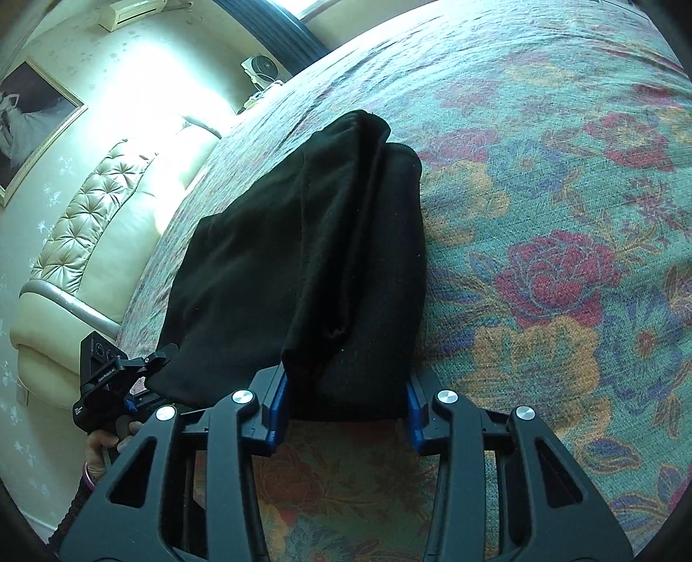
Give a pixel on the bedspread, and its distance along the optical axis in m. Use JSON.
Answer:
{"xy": [562, 260], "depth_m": 0.127}

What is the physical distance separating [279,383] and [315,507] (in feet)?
0.436

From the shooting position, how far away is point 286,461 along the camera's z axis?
6.83 inches

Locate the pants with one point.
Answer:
(312, 242)

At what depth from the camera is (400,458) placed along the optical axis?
0.134m

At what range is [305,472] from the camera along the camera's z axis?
16.0 centimetres

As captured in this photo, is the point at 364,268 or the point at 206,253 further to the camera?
the point at 206,253

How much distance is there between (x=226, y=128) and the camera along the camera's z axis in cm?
147.5

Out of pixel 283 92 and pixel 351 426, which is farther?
pixel 283 92

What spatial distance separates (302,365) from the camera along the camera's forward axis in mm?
107

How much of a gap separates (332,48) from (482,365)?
3.052 metres

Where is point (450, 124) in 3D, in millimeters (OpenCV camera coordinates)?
(109, -167, 242)

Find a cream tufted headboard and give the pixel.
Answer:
[87, 234]

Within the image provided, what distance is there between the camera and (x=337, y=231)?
13.3 cm

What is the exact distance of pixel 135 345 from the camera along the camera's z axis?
58.7 centimetres

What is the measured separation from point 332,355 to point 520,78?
360 mm

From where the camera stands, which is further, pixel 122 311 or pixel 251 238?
pixel 122 311

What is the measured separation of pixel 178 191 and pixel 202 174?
0.245 meters

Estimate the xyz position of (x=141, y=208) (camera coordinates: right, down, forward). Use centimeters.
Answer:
(-105.3, -35.0, 101.2)

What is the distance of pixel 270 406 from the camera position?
8.2 cm
